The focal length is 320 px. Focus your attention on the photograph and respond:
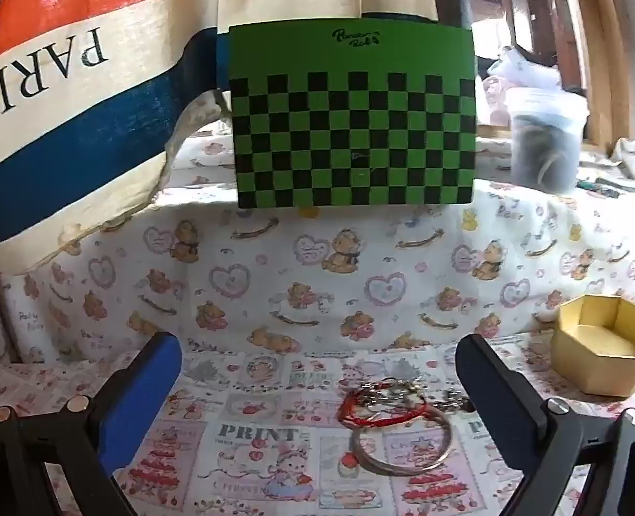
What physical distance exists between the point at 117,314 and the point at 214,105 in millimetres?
224

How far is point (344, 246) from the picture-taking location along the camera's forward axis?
25.5 cm

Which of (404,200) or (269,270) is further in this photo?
(269,270)

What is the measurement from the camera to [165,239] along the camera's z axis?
0.834 feet

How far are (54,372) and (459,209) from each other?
42.4 centimetres

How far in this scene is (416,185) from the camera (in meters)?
0.215

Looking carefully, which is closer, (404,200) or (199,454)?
(199,454)

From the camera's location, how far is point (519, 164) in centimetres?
27.7

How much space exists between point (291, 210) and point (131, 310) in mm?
189

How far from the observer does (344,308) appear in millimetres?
276

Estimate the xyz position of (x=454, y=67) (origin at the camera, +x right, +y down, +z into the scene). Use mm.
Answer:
(95, -130, 180)

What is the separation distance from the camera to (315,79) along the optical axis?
0.186m

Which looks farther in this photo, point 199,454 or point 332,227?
point 332,227

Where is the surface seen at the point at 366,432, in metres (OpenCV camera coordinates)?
(0.033, 0.120, 0.197)

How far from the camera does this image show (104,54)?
0.178m

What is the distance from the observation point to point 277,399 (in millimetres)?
229

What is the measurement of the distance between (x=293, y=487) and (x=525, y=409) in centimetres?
15.0

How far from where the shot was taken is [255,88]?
0.620 ft

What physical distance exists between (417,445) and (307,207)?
0.190 meters

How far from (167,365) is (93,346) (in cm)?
28.4

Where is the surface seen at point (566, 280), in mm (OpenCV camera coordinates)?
(263, 28, 267)
